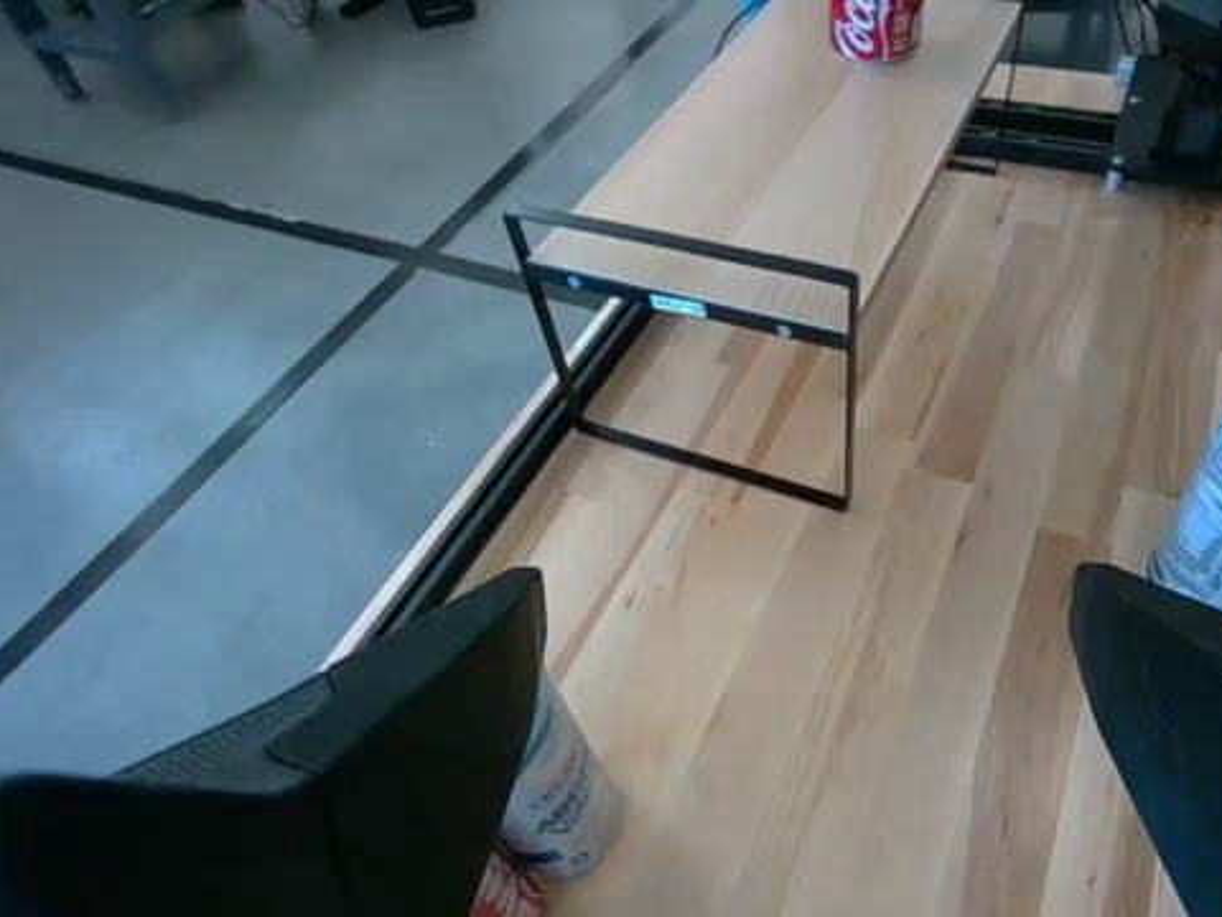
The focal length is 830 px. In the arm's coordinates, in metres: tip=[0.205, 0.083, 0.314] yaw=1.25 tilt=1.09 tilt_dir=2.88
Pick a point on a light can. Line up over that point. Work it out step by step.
Light can: at (543, 790)
Going straight down, the gripper lands: below the picture
Gap right in the picture: about -0.113 m
Gap up in the picture: about 0.065 m
Picture right, in the arm's axes = (cos(yaw), sin(yaw)) = (cos(1.25), sin(1.25)) = (0.315, 0.949)
Picture up, in the arm's axes = (-sin(yaw), cos(yaw)) = (-0.949, 0.315)
Move = gap right * picture right + gap up * picture up = -0.113 * (0.315, 0.949) + 0.065 * (-0.949, 0.315) = (-0.097, -0.087) m
Target = tip + move = (0.205, 0.083) + (-0.097, -0.087) = (0.108, -0.004) m
Length of the move = sqrt((-0.097)^2 + (-0.087)^2) = 0.130 m
Already lined up (within 0.02 m)? 0.130 >= 0.02, so no
